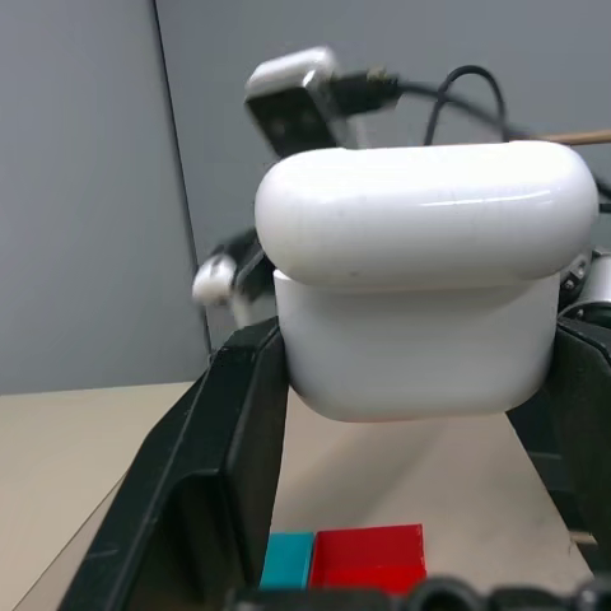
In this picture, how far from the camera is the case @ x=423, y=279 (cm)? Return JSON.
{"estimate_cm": 7.6}
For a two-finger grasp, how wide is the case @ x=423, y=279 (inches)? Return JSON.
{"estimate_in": 1.9}
